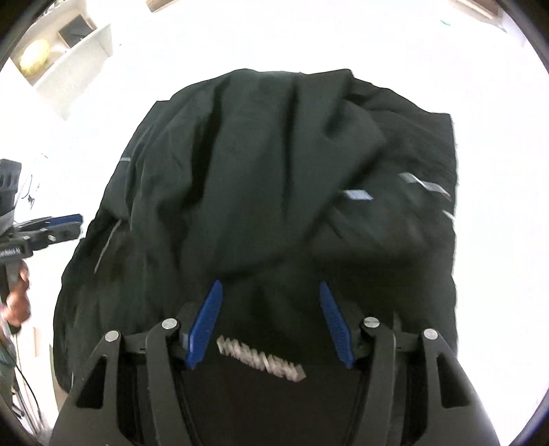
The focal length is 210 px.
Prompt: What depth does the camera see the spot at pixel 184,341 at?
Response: 7 cm

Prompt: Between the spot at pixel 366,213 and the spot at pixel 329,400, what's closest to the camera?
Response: The spot at pixel 329,400

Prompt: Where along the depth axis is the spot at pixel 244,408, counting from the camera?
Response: 10 cm

